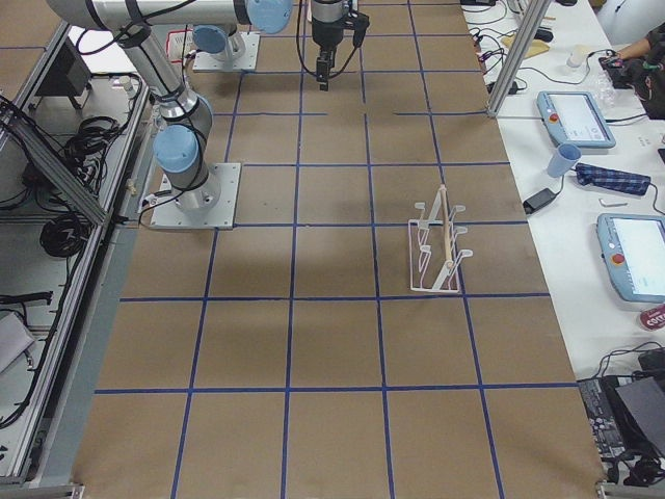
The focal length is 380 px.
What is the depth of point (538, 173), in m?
1.37
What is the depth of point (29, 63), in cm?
152.0
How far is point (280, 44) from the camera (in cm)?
164.0
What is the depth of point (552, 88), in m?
1.56
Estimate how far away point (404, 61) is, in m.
1.56
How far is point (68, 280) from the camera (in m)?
1.79
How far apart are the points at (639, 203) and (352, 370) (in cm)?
114.3
